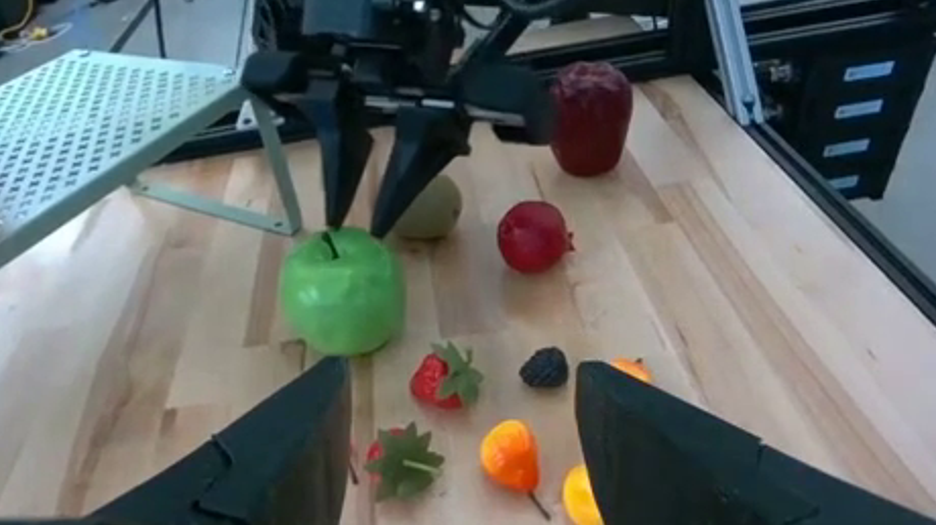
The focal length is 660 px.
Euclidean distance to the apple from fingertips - 27.2 cm.
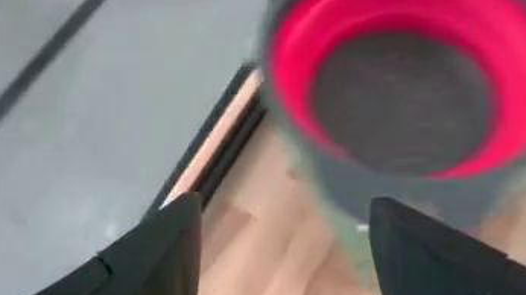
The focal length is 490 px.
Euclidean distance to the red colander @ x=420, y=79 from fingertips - 30.5 cm.
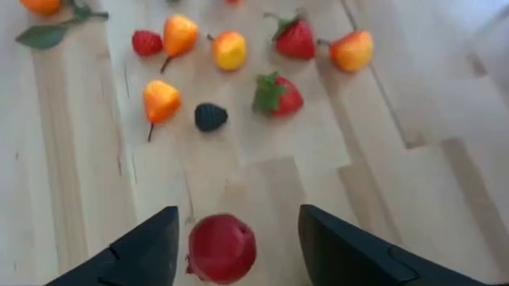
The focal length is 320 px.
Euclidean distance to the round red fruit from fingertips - 10.0 cm.
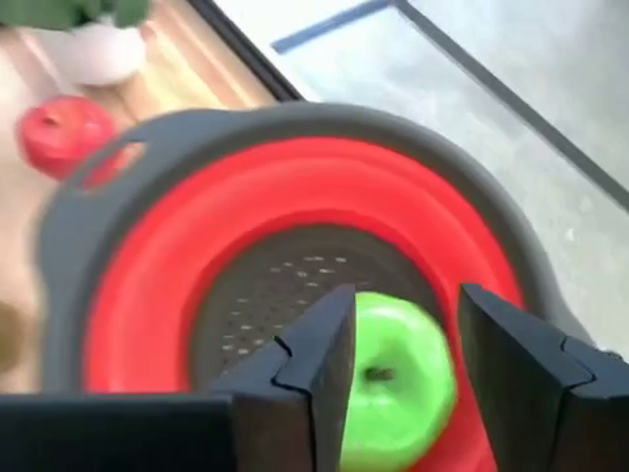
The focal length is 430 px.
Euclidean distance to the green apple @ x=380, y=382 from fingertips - 7.0 cm.
